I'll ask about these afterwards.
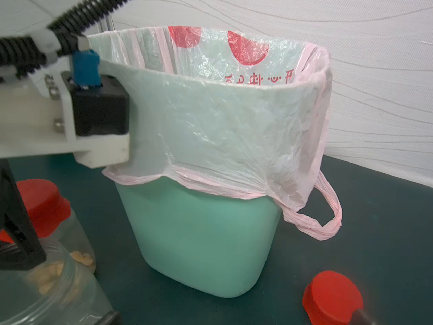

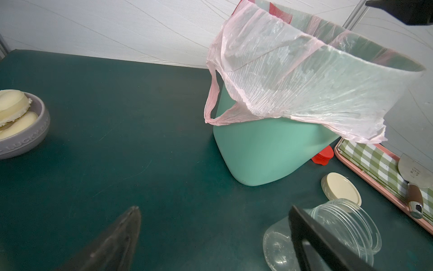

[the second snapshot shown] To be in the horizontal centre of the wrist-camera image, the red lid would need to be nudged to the left.
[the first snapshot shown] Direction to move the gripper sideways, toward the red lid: left.
